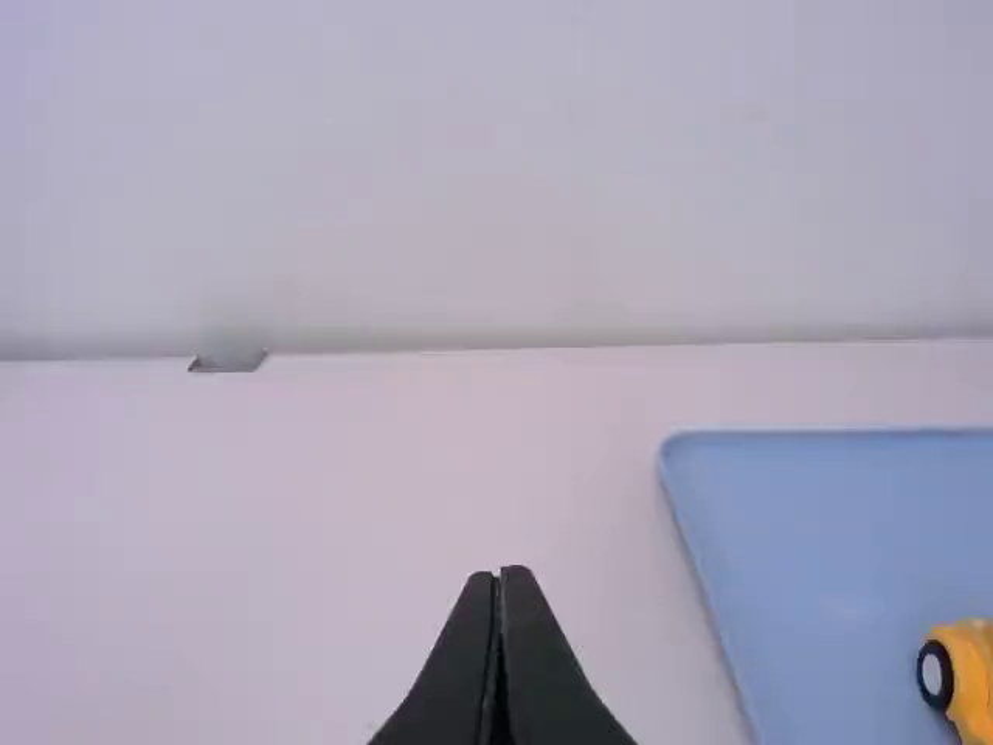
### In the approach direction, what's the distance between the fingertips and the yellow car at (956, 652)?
12.1 cm

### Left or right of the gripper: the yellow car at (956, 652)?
right

